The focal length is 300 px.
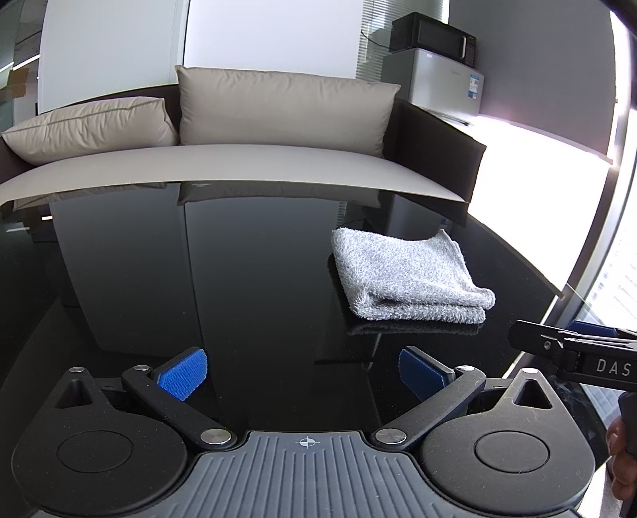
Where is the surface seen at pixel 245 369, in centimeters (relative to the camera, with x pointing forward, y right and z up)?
(19.6, -4.3, -6.2)

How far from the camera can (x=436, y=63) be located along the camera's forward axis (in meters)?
1.154

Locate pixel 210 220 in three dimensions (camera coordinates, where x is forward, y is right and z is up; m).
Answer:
(0.393, -0.136, 0.083)

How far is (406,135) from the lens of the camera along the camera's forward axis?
1.160 m

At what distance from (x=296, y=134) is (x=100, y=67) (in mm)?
1283

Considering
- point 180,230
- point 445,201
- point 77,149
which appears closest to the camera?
point 180,230

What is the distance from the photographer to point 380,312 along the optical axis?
0.247 metres

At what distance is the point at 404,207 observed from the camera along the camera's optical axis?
513mm

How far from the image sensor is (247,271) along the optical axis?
29.8 centimetres

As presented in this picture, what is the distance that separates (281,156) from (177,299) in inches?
32.03

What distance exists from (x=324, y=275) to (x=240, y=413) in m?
0.172

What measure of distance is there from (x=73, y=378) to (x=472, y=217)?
0.647m

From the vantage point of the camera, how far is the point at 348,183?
29.22 inches

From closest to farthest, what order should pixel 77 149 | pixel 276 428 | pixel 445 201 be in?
pixel 276 428, pixel 445 201, pixel 77 149

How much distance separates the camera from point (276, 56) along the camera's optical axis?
47.92 inches

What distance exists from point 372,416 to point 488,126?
177.1 cm

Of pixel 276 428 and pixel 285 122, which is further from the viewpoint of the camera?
pixel 285 122

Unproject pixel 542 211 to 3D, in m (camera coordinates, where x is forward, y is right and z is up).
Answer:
(1.020, 1.083, 0.317)

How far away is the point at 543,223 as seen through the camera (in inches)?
39.97

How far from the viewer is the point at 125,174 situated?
70.7cm

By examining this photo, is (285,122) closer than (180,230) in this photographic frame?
No

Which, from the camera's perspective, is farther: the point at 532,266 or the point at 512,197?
the point at 512,197

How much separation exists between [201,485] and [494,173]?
5.963 feet
